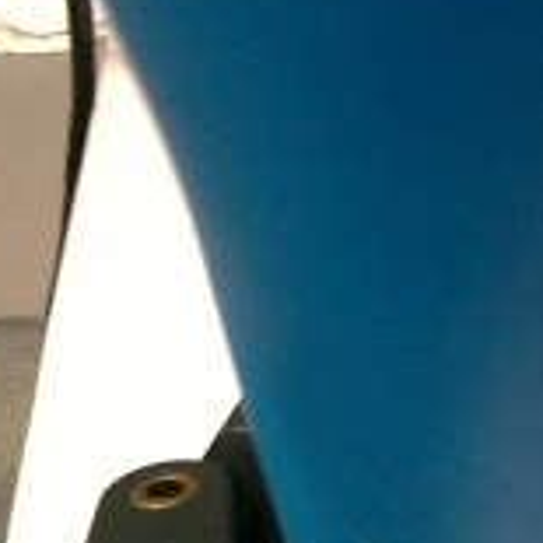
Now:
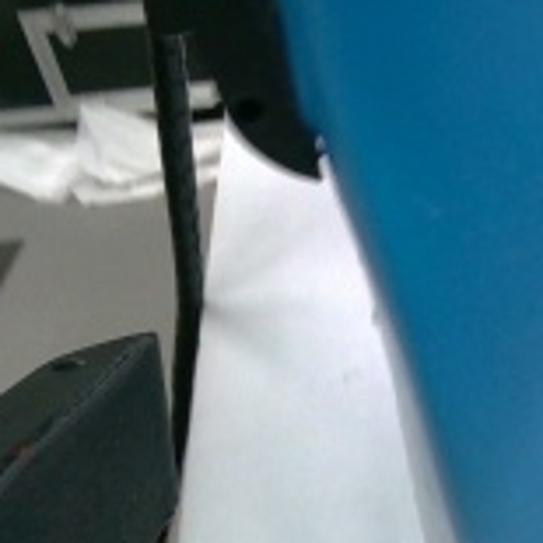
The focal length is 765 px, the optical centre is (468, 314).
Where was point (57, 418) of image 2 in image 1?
on the gripper
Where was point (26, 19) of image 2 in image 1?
out of view
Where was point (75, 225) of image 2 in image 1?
out of view
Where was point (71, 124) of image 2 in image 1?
out of view
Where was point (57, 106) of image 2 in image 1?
out of view
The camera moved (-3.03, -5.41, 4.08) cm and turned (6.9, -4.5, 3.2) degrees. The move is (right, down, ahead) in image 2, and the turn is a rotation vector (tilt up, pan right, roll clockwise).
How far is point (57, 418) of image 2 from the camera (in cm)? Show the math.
Match in image 1: it moves with the camera, so can't triangulate
Depth by eye ≈ 6.9 cm
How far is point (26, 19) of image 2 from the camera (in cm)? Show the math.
Match in image 1: out of view, so can't triangulate
Depth by eye ≈ 171.4 cm
